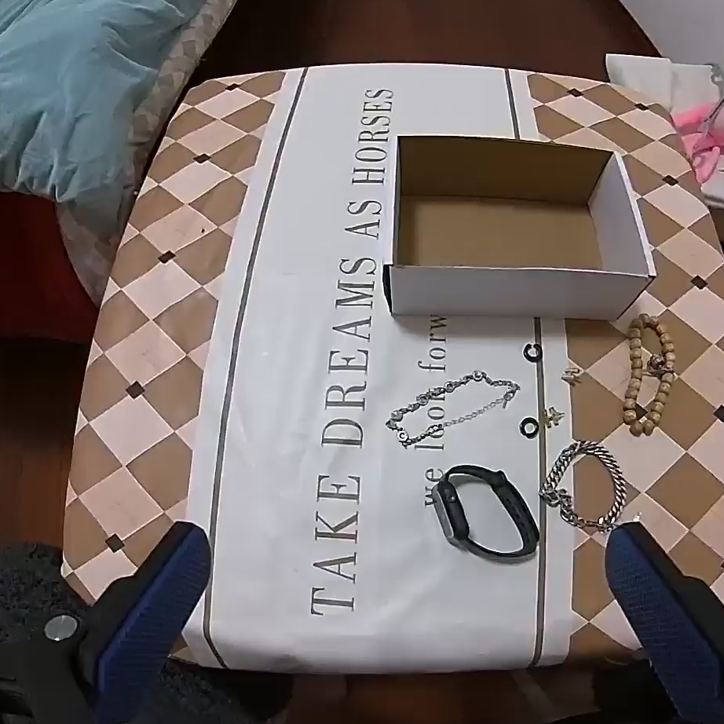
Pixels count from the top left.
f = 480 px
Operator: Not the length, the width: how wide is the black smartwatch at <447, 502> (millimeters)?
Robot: About 56 mm, judging by the image.
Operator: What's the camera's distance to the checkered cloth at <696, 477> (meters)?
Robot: 0.312 m, roughly.
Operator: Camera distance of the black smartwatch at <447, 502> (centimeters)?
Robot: Somewhere near 30.9 cm.
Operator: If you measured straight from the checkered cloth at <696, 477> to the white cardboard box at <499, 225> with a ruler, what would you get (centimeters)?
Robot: roughly 25.3 cm
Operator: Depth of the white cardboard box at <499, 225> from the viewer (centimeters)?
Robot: It's 37.5 cm away.
